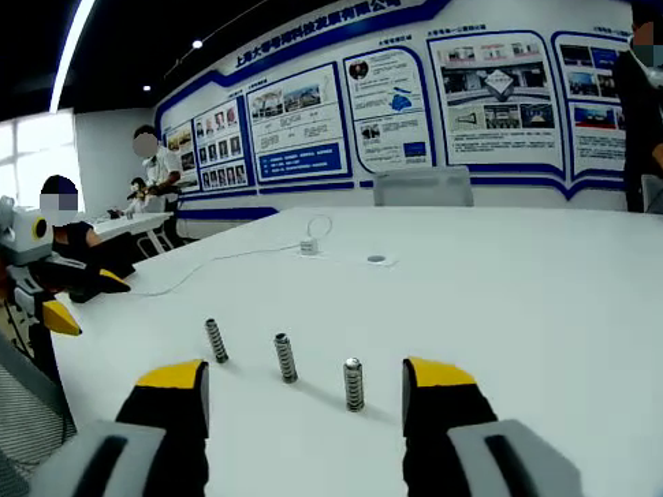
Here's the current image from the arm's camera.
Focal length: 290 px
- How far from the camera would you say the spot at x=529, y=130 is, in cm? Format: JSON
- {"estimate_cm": 158.1}
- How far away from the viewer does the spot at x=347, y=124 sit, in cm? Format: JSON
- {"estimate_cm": 232.0}
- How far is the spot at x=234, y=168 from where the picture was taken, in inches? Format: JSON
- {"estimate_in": 126.8}
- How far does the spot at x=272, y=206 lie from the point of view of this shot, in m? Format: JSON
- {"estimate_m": 3.116}
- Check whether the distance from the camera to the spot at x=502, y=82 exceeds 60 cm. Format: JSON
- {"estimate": true}
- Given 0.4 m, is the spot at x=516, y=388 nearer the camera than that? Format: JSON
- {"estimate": true}
